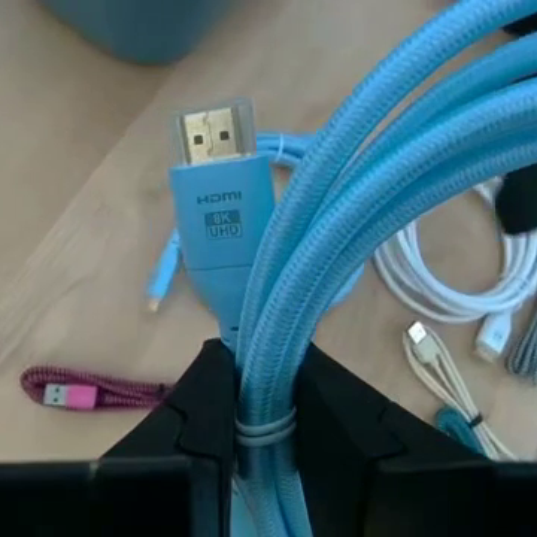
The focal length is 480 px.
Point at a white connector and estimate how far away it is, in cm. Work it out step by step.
Location: (492, 340)
Endpoints: (482, 358), (505, 311)
Size in pixels = √((505 − 482)² + (358 − 311)²) = 52 px
Real size ≈ 4.0 cm
Distance = focal length × real size / size in pixels = 480 × 4.0 / 52 = 36.9 cm
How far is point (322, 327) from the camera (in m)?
0.335
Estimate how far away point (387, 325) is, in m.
0.345
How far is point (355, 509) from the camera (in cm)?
6.5
